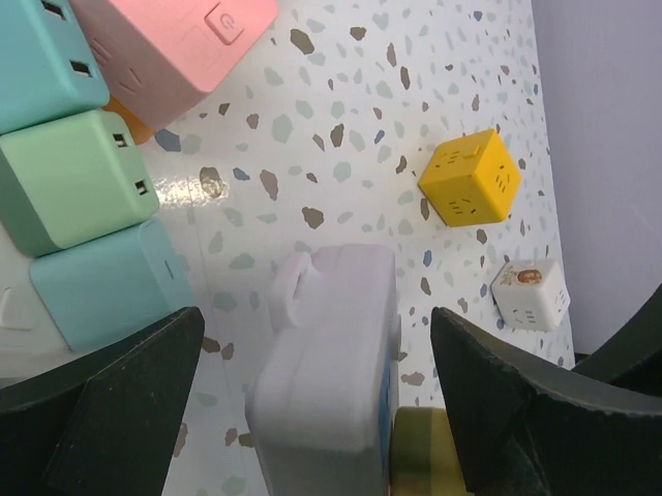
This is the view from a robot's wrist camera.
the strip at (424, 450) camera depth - 13.0 centimeters
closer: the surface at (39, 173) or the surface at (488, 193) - The surface at (39, 173)
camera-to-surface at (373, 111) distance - 33.5 centimeters
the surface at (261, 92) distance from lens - 26.7 centimeters
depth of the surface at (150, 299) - 14.8 centimeters
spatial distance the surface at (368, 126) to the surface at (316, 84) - 5.7 centimeters
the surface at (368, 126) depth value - 33.0 centimeters
